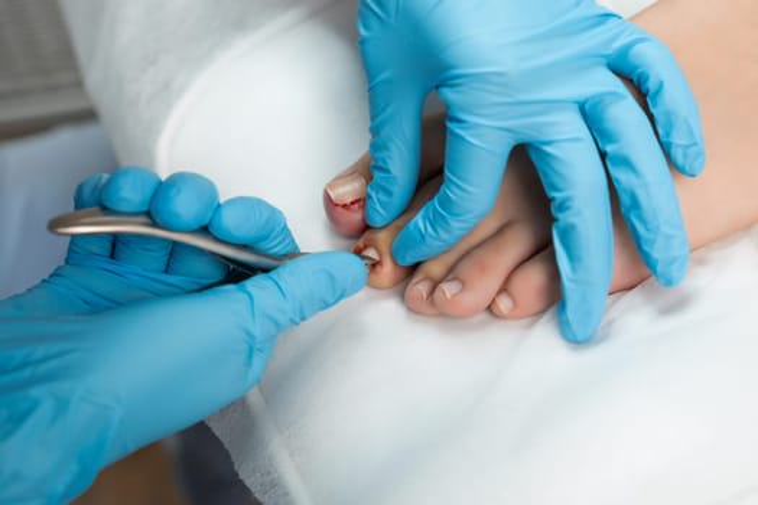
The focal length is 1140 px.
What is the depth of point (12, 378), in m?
0.410
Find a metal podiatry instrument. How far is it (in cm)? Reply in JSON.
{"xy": [152, 228], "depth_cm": 40.8}
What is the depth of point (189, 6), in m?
0.525
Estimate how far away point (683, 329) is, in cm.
41.0
